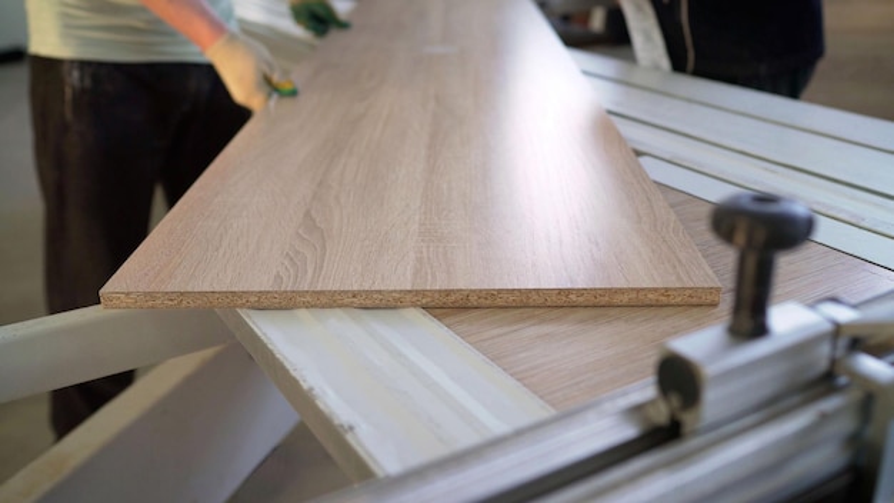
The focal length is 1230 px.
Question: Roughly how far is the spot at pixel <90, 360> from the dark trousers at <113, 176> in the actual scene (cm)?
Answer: 76.5 centimetres

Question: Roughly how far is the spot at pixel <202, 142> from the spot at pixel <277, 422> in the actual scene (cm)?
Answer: 65.4 centimetres

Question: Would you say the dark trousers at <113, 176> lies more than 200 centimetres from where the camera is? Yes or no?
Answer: Yes

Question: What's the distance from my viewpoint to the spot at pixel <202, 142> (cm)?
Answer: 278.7 centimetres

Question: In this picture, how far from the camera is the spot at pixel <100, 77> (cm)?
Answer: 251.6 centimetres

